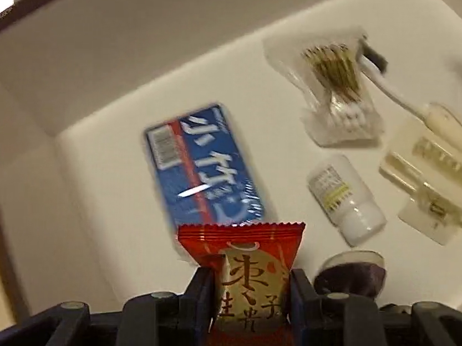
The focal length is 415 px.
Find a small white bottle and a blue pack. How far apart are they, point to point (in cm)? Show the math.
Small white bottle: at (346, 201), depth: about 21.9 cm
Blue pack: at (202, 169), depth: about 22.4 cm
Gap across the image: about 8.0 cm
Depth gap = 22.4 - 21.9 = 0.5 cm
Straight-line distance = sqrt(gap across the image^2 + depth gap^2) = sqrt(8.0^2 + 0.5^2) = 8.0 cm
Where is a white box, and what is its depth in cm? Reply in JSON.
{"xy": [172, 7], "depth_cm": 23.7}
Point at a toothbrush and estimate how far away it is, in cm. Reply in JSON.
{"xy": [451, 128], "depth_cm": 24.3}
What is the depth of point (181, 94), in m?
0.279
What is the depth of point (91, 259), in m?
0.222
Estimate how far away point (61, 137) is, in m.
0.272
